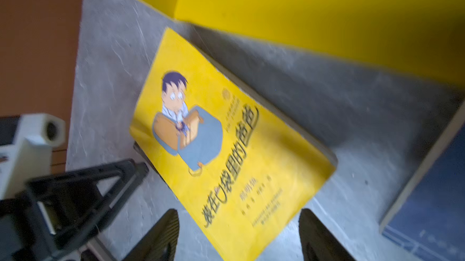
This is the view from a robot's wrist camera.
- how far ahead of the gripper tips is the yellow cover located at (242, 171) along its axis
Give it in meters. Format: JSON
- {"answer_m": 0.063}
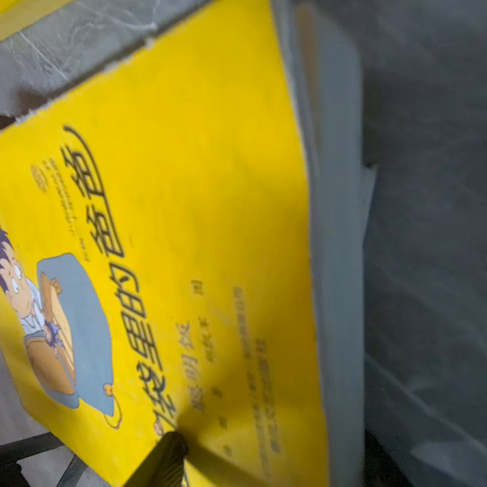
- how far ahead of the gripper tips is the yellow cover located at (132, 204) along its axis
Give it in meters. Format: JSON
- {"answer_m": 0.019}
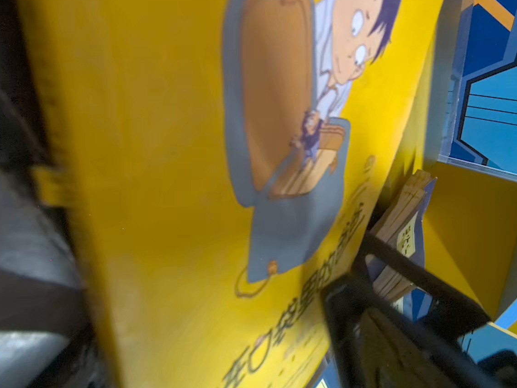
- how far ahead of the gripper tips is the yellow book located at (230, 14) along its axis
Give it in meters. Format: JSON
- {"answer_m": 0.008}
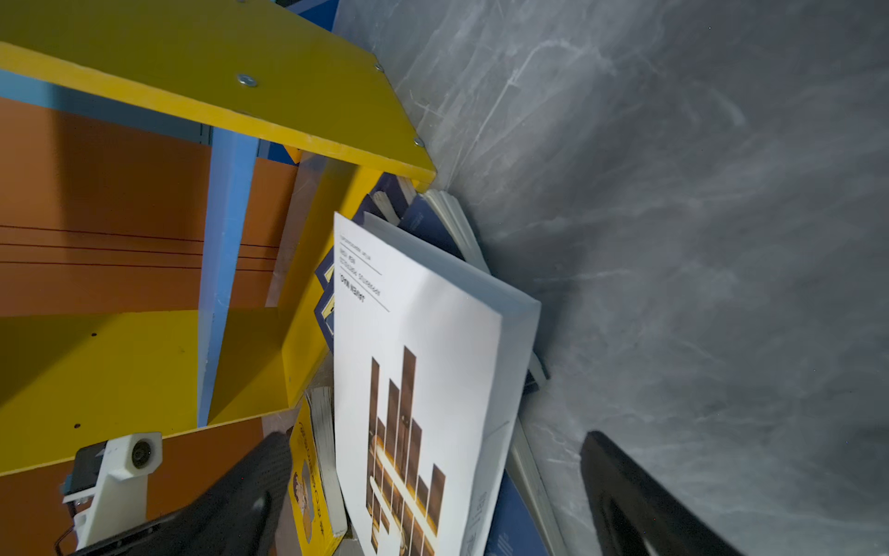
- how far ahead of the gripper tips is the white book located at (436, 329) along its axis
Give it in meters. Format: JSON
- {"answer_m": 0.059}
